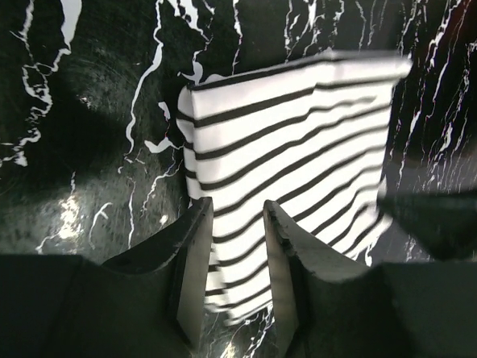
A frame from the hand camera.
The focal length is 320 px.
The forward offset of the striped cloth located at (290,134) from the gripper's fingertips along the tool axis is 3.4 inches.
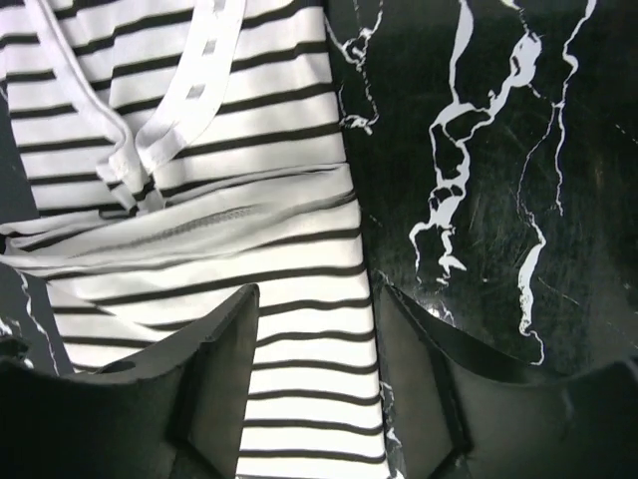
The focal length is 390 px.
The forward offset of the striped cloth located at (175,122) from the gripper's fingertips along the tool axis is 3.8 inches.
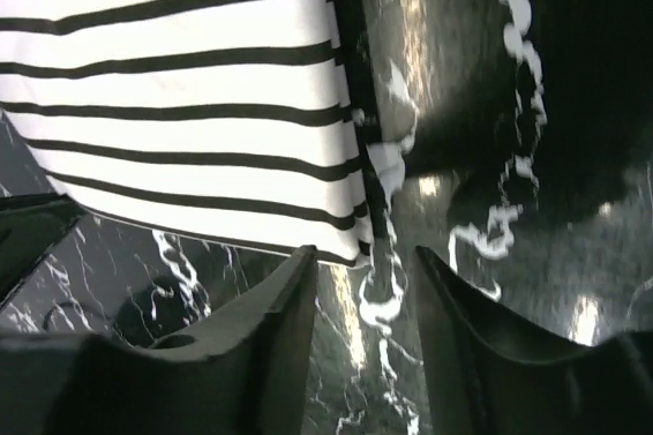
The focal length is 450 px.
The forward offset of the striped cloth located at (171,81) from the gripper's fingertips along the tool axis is 2.1 inches.
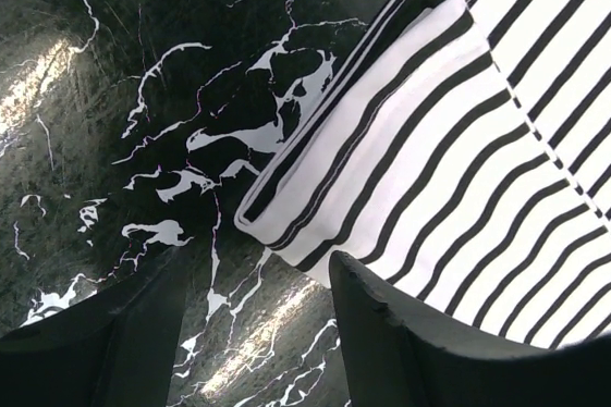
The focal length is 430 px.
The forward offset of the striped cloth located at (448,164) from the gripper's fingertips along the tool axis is 1.7 inches.
